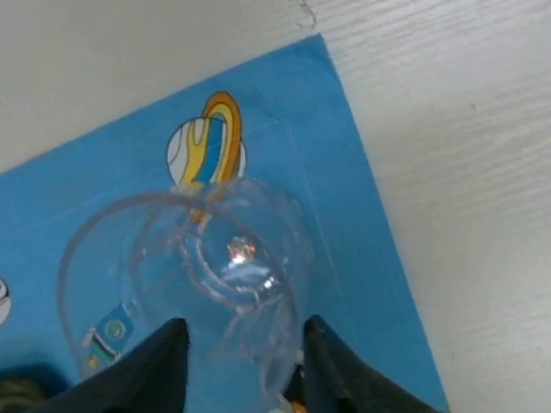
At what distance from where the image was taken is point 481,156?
0.226 m

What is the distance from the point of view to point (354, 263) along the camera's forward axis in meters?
0.245

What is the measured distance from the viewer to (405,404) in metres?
0.084

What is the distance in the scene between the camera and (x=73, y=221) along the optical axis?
27.1 centimetres

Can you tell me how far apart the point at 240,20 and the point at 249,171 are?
64mm

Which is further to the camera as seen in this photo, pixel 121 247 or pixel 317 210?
pixel 121 247

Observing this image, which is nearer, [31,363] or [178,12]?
[178,12]

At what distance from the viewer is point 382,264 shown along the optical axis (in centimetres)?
24.3

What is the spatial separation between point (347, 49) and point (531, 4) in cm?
7.1

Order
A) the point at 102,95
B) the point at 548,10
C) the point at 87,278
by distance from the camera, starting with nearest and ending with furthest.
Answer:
the point at 548,10
the point at 102,95
the point at 87,278

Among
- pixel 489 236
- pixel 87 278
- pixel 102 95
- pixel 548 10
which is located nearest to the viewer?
pixel 548 10

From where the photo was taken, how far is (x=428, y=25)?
221 mm

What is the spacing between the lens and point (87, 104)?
10.13 inches

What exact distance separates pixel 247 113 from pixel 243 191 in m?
0.035

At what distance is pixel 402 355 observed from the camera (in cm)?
25.0

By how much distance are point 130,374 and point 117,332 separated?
19.4cm

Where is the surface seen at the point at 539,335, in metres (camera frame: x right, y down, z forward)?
(0.118, 0.057, 0.235)

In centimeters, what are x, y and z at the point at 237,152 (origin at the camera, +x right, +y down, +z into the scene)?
(-1.7, -2.4, 24.7)

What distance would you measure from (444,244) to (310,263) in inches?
2.37

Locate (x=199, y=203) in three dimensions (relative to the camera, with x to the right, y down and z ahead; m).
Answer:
(-0.036, -0.001, 0.255)

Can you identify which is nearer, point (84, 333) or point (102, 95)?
point (102, 95)

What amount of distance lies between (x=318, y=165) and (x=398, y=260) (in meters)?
0.056

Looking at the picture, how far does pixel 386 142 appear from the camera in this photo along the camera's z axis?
233 mm
